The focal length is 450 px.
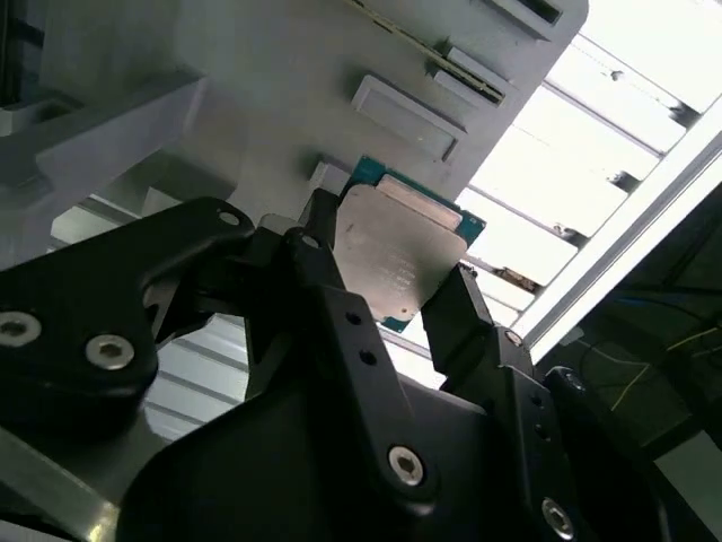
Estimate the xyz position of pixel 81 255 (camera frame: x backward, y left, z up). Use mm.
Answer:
(-76, 48, 2)

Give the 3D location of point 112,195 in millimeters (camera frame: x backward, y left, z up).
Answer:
(-255, 142, 41)

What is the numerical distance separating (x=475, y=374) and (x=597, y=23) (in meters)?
0.184

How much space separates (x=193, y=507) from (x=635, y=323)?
145.8cm

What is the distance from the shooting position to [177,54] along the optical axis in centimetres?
21.4

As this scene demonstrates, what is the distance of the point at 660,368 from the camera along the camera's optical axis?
4.353 ft

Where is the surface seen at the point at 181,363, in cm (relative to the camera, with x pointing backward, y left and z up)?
(-33.2, 13.3, -7.1)

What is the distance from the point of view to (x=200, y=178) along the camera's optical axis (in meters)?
0.245

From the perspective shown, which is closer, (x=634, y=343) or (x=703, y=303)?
(x=703, y=303)

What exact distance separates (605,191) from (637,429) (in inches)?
64.93

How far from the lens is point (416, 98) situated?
0.717 ft

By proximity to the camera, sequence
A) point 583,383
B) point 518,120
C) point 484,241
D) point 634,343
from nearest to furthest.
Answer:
point 583,383 → point 518,120 → point 484,241 → point 634,343

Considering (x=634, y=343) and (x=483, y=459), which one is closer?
(x=483, y=459)

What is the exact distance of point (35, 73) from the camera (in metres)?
0.225

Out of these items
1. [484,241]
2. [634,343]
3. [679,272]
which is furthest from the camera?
[634,343]

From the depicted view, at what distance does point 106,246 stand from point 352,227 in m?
0.076

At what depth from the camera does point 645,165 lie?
0.238m

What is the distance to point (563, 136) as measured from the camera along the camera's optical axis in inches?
9.12

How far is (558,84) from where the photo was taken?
0.717 feet

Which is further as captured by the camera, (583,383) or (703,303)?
(703,303)

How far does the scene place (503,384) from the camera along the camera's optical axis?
0.322 ft

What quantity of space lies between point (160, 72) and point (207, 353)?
0.633 feet

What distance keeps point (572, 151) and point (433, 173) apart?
0.075 m
